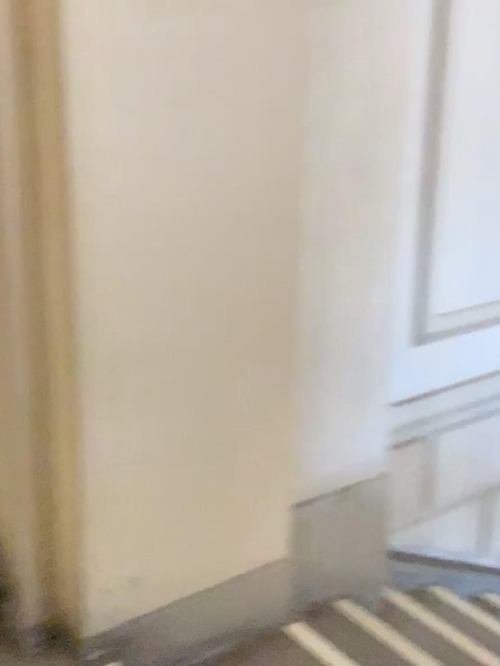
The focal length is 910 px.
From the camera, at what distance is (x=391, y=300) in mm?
2626

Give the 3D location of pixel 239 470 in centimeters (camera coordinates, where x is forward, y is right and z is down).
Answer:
(211, -3, 31)

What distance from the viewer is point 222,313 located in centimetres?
196

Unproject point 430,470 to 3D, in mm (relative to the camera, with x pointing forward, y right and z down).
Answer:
(3339, 642, 488)

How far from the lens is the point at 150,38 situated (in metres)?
1.67

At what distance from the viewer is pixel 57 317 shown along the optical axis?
1.72 m

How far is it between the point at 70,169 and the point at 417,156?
1494 millimetres

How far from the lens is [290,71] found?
1.97m

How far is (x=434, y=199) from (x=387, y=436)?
80cm

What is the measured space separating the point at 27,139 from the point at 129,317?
408mm

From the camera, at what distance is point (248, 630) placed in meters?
2.28

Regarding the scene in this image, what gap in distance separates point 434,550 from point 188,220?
2116mm

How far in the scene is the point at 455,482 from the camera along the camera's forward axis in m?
3.46

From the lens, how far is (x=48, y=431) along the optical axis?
1817 mm

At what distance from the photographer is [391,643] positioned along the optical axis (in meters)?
2.52

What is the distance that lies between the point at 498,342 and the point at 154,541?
181 cm

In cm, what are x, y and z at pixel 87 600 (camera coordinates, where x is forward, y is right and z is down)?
(194, -35, 57)

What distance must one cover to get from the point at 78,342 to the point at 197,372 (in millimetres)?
309
